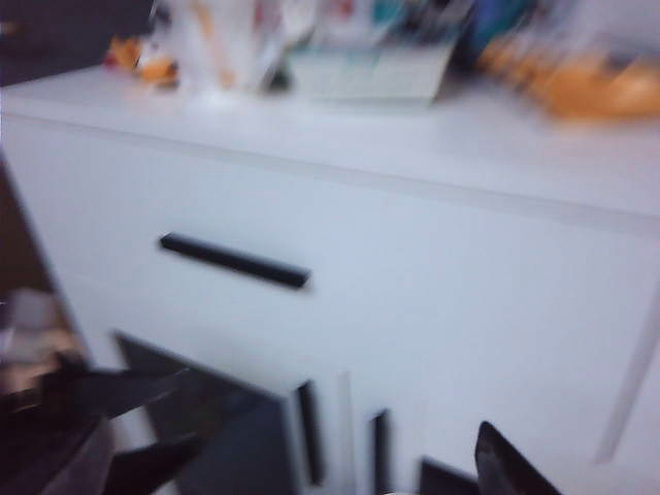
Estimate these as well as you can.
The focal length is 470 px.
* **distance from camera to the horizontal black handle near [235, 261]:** 386 mm
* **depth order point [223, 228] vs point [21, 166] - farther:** point [21, 166]
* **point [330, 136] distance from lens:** 317 mm
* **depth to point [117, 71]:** 541 mm
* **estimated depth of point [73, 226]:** 499 mm
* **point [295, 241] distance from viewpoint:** 357 mm
